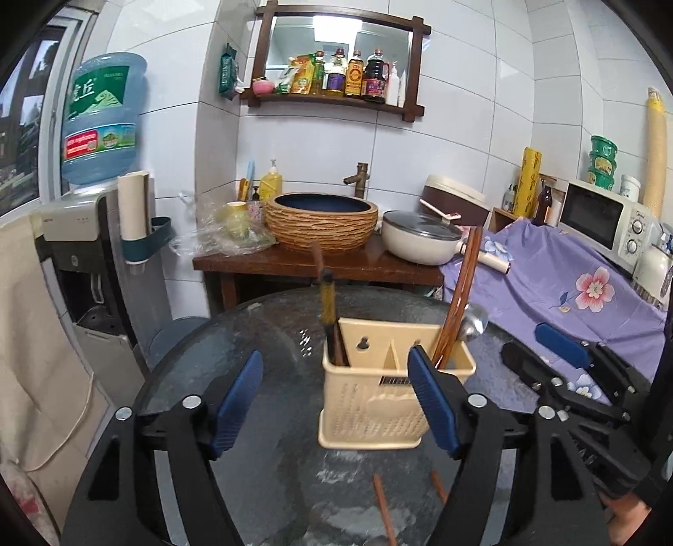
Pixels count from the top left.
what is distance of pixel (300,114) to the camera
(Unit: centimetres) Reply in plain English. The estimated depth of pixel (300,114) from the camera is 92.3cm.
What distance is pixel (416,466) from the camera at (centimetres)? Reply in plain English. Pixel (416,466) appears at a camera distance of 25.5cm.
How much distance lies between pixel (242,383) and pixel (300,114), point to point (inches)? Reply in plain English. Pixel (242,383) and pixel (300,114) sit about 44.4in from each other.
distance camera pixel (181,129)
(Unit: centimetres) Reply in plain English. From the viewpoint of this photo, pixel (181,129) is 57.2cm away.
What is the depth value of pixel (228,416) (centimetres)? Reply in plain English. The distance from the camera to pixel (228,416) is 7.9cm.
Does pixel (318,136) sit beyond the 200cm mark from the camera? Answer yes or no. No
